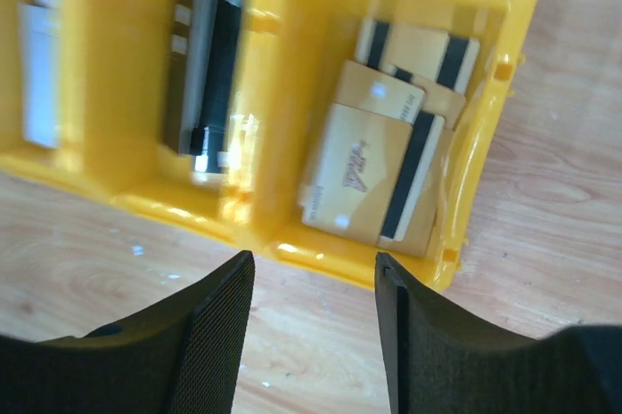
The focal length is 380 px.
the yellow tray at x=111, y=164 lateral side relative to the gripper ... Left
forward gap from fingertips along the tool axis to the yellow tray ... 11.4 cm
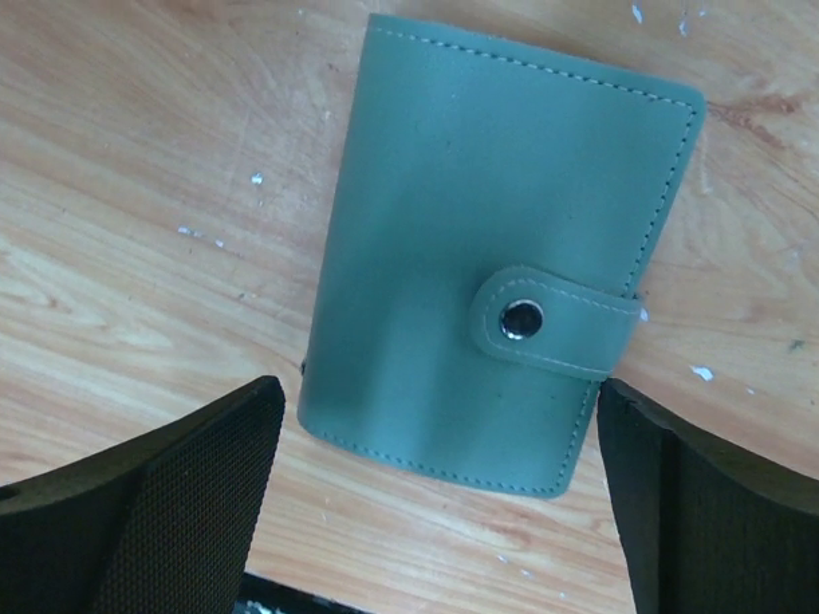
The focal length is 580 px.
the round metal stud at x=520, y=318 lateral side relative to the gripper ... Right
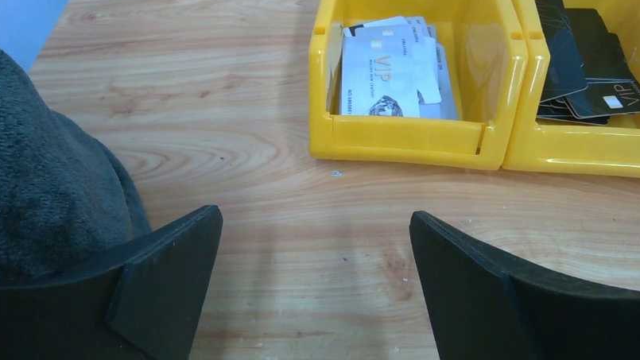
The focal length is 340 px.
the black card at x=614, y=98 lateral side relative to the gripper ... Right
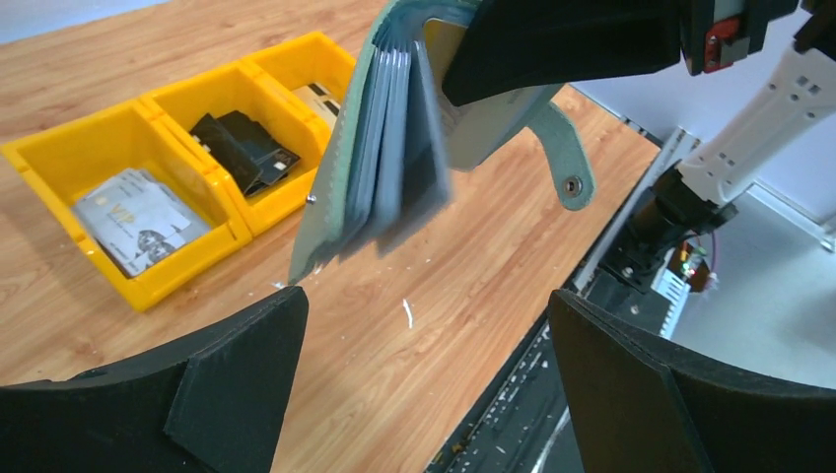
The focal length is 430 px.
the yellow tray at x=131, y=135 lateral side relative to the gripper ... Left
